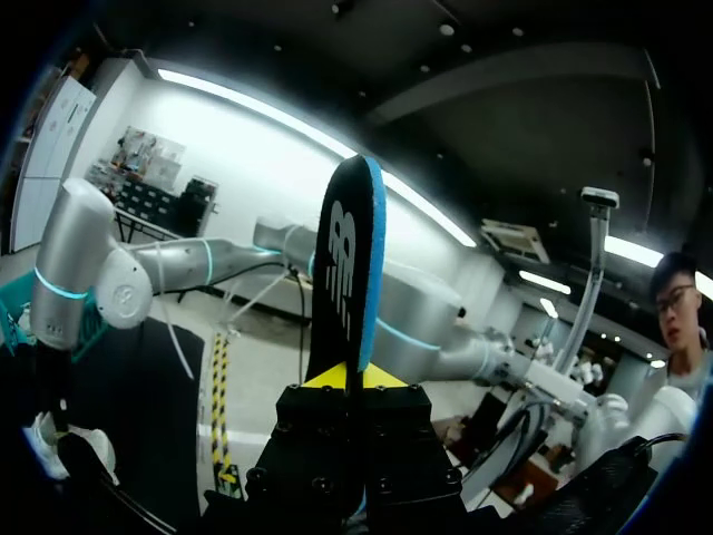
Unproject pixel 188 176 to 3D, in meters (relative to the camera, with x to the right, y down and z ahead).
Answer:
(-2.077, -1.202, 2.158)

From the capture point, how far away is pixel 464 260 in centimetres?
455.3

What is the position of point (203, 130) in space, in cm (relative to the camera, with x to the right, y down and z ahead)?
(-194.3, -180.4, 207.0)

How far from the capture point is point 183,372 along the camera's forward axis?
53.7 cm

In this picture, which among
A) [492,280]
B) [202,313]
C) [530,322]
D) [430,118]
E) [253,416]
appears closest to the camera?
[253,416]

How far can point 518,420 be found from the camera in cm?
38.9

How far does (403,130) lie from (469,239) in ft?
7.209

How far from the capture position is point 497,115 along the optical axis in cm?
174.7

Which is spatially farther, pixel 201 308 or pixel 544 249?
pixel 544 249

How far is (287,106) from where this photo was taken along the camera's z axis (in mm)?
2167

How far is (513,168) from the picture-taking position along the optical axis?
7.892 ft

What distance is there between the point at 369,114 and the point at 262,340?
2950mm

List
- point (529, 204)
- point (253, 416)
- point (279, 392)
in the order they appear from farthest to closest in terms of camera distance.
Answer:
point (529, 204) > point (279, 392) > point (253, 416)

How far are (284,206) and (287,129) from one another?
106.4 cm

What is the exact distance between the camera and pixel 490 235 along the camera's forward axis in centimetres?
339.0

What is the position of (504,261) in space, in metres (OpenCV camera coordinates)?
(2.968, -0.264, 4.119)

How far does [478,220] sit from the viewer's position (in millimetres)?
3853

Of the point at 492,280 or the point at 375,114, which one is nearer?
the point at 375,114

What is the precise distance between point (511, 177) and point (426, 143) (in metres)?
1.347

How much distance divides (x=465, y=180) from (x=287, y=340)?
11.755 ft

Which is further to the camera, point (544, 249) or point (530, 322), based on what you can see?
point (530, 322)

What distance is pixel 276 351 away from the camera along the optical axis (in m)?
2.358

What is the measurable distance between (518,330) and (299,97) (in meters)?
7.831
